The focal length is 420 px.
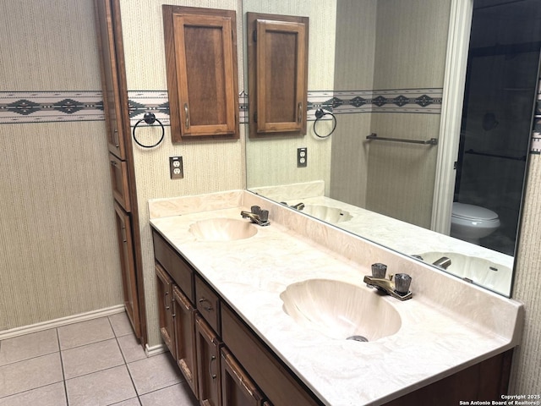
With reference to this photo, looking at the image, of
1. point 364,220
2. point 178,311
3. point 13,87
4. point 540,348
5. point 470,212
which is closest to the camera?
point 540,348

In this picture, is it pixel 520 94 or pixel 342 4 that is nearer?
pixel 520 94

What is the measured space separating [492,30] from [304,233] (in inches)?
43.7

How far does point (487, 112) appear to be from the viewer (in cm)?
116

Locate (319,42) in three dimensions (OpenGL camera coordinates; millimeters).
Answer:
(228, 738, -1931)

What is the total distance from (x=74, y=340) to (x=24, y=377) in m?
0.39

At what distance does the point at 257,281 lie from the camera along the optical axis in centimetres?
148

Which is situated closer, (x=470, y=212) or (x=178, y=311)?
(x=470, y=212)

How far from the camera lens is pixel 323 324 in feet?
4.72

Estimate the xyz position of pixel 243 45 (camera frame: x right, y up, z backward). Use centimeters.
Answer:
(-15, 88, -233)

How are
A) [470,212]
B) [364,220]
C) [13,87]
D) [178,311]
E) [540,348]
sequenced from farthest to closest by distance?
[13,87]
[178,311]
[364,220]
[470,212]
[540,348]

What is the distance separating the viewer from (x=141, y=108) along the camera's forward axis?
216 cm

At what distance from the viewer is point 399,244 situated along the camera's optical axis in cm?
147

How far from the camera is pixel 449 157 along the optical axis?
4.31ft

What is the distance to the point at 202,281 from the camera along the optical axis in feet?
5.36

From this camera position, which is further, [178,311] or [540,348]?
[178,311]

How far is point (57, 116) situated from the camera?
8.38 ft

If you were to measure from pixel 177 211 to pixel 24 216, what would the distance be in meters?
1.03

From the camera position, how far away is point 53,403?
2.10 meters

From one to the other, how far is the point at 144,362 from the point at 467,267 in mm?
1916

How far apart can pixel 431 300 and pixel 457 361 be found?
29cm

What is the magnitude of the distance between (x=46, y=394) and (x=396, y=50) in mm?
2313

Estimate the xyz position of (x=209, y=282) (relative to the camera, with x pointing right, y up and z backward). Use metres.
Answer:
(-0.22, -0.29, -1.51)
